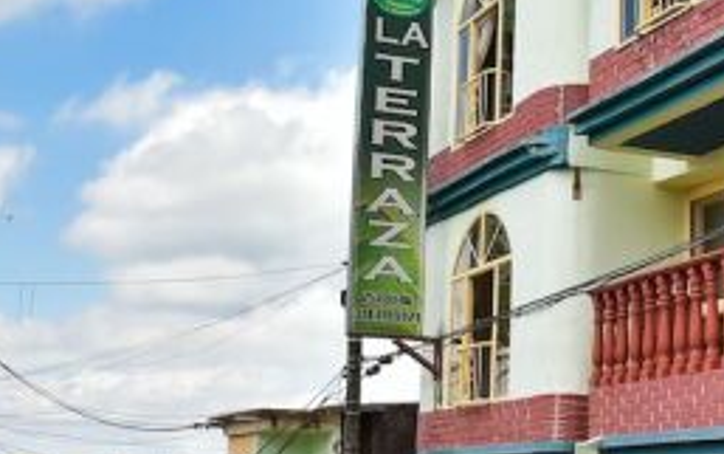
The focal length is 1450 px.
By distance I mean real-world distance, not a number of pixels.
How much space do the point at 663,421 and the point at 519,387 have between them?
3.35m

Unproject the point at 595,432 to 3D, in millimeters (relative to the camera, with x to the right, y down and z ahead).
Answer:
(1964, 1729, 12122)

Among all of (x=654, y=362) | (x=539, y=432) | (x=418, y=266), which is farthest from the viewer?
(x=418, y=266)

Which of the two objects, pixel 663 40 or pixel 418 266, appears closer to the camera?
pixel 663 40

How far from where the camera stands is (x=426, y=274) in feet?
55.8

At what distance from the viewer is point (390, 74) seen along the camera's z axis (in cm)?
1645

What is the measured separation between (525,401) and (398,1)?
5.15 metres

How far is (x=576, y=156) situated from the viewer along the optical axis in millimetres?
13770

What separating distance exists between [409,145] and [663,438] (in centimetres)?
640

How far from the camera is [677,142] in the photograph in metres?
12.2

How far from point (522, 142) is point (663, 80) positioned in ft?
10.3

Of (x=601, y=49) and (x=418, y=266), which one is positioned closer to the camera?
(x=601, y=49)

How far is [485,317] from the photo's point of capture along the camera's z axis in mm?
15766

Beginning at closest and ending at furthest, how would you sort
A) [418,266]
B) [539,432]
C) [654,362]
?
[654,362], [539,432], [418,266]

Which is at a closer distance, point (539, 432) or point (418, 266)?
point (539, 432)

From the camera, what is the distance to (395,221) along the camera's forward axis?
16.1 m

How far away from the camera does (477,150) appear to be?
51.8 feet

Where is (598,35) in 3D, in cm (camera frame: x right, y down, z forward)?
(214, -173, 1296)

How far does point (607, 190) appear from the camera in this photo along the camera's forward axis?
1382cm

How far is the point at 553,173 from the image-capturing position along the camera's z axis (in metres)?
13.9

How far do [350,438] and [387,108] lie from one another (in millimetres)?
3650

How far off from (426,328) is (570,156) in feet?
12.3

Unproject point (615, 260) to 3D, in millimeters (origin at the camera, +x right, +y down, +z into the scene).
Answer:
(2408, 324, 13659)
